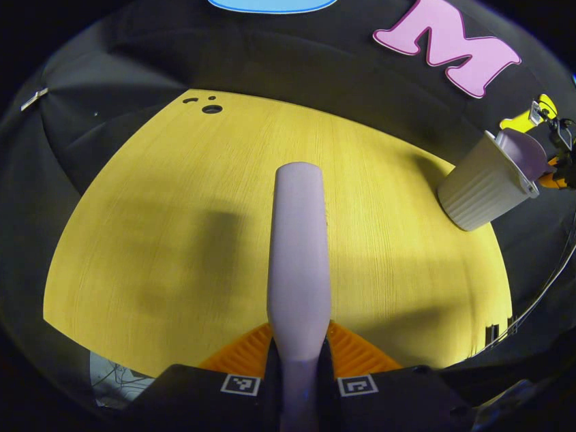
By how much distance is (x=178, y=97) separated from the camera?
1.651 feet

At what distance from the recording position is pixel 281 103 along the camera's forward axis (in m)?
0.58

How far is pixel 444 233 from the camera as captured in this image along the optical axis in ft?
1.40

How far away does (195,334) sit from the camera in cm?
21.3

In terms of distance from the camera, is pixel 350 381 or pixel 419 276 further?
pixel 419 276

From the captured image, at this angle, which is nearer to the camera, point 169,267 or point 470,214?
point 169,267

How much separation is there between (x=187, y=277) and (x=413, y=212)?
46.2cm

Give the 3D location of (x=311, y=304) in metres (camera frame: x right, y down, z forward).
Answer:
(0.012, 0.051, 0.102)

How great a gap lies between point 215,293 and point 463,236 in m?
0.60

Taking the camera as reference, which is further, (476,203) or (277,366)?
(476,203)

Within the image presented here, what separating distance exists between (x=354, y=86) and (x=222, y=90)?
15.25 inches

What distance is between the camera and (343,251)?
1.097 ft

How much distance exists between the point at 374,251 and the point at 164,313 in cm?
34.0

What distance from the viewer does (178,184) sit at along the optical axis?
33.4 centimetres

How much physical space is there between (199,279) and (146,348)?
13.7cm

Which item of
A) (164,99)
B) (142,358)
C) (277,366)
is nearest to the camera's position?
(277,366)

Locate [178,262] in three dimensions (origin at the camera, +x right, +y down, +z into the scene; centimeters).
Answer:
(-14.7, 7.0, 26.1)

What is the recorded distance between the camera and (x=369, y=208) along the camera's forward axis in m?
0.41

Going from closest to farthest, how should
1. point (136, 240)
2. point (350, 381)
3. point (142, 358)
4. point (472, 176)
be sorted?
point (350, 381) < point (142, 358) < point (136, 240) < point (472, 176)

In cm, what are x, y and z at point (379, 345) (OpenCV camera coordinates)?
(13.4, 21.8, 25.0)

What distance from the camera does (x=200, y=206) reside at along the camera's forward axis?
32.1 centimetres

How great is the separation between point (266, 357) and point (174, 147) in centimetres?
43.7

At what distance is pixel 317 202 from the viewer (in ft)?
0.45
